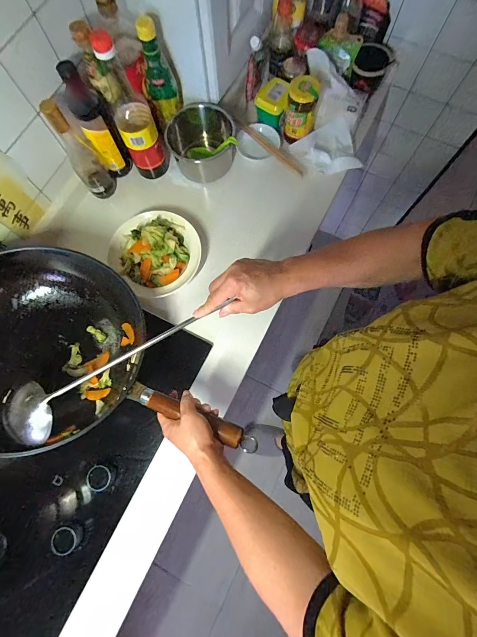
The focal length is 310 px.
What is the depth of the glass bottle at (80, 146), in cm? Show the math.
Edges: (42, 101), (110, 196)
Physical size ≈ 24.2 cm
Size in the image = √((110 − 42)² + (196 − 101)²) = 117 px
Distance from the camera = focal length × physical size / size in the image = 310 × 24.2 / 117 = 64.1 cm
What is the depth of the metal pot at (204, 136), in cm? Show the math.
Edges: (199, 102), (199, 183)
Physical size ≈ 18.3 cm
Size in the image = 183 − 102 = 81 px
Distance from the camera = focal length × physical size / size in the image = 310 × 18.3 / 81 = 70.0 cm
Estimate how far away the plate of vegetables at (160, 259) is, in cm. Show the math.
Edges: (107, 254), (201, 254)
Physical size ≈ 19.3 cm
Size in the image = 201 − 107 = 94 px
Distance from the camera = focal length × physical size / size in the image = 310 × 19.3 / 94 = 63.6 cm
